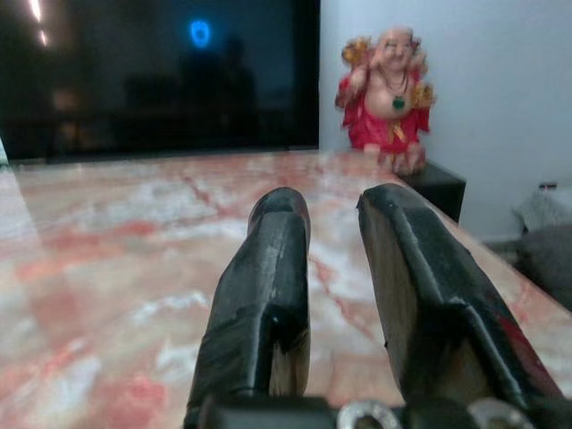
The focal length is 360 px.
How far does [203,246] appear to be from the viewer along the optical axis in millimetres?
427

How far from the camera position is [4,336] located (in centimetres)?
29.2

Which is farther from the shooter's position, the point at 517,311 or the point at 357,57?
the point at 357,57

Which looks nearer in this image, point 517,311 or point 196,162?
point 517,311

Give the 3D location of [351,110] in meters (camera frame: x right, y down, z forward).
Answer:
(0.216, -0.348, 1.216)

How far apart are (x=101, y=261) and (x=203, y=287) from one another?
5.50 inches

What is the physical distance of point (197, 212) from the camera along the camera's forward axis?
1.724 ft

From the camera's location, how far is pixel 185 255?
0.41 metres

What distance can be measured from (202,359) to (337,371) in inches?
8.12

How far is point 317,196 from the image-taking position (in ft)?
1.89

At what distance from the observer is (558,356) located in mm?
259

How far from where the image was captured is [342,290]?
0.33m

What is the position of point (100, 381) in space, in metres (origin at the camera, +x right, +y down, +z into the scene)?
(-0.128, 0.115, 0.247)

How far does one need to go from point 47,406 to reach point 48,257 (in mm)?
232

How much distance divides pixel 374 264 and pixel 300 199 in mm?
25

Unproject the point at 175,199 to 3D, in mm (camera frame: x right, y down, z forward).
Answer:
(-179, -22, 577)

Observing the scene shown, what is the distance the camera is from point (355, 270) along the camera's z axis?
365 millimetres

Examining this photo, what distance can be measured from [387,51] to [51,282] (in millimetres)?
1144

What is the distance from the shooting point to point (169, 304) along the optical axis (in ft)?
1.06

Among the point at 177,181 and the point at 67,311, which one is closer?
the point at 67,311

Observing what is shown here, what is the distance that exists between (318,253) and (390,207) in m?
0.33

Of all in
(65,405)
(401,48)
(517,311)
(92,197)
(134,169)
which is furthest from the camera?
(401,48)

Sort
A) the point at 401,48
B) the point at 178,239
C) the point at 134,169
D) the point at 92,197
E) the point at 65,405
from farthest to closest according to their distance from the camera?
the point at 401,48 → the point at 134,169 → the point at 92,197 → the point at 178,239 → the point at 65,405
